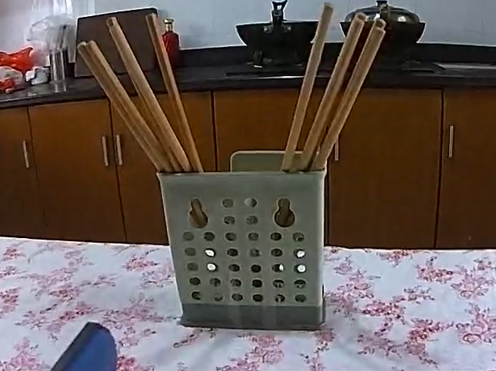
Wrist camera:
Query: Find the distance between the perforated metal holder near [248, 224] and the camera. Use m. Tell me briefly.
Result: Depth: 0.355 metres.
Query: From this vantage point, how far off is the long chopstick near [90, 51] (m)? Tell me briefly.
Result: Roughly 0.279 metres from the viewpoint.
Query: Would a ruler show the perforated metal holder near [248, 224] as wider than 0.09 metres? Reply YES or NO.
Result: YES
